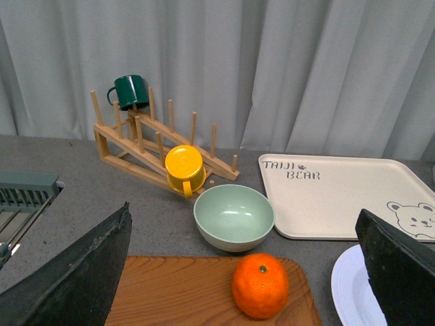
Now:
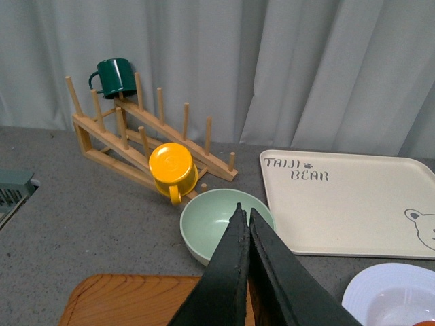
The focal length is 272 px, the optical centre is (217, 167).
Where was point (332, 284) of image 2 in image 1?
[325, 263]
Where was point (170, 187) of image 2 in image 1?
[184, 183]
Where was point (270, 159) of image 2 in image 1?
[267, 162]
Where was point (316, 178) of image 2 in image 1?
[309, 178]
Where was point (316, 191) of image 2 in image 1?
[309, 188]
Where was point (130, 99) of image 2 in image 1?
[143, 110]
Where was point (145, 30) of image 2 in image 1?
[157, 50]
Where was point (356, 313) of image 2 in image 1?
[344, 281]
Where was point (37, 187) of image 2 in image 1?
[61, 188]
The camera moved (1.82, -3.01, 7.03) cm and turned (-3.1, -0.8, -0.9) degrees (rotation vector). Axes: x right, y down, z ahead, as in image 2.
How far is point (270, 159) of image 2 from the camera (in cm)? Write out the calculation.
Match in image 1: (267, 162)
Lens distortion: small
With the camera's turn undone = (267, 162) rotated by (3.1, 0.8, 0.9) degrees = (271, 148)
Parallax in y = 148 - 159 = -11 px
Pixels from centre = 148 - 167 = -19 px
Depth = (focal length * move down - pixels from centre * move ahead) / parallax = (272 * (-3.01) - (-19) * 7.03) / (-11) = (-818.72 - (-133.57)) / (-11) = -685.15 / (-11) = 62.3 cm
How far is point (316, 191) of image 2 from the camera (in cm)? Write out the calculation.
Match in image 1: (309, 188)
Lens distortion: small
With the camera's turn undone = (309, 188) rotated by (3.1, 0.8, 0.9) degrees = (313, 175)
Parallax in y = 175 - 191 = -16 px
Pixels from centre = 175 - 167 = 8 px
Depth = (focal length * move down - pixels from centre * move ahead) / parallax = (272 * (-3.01) - 8 * 7.03) / (-16) = (-818.72 - 56.24) / (-16) = -874.96 / (-16) = 54.7 cm
